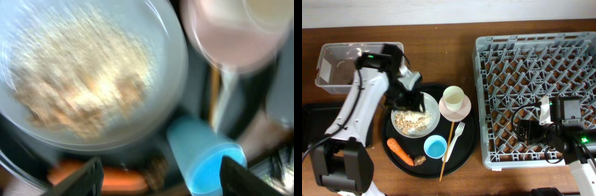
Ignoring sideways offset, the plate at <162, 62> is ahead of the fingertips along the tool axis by 14.2 cm.
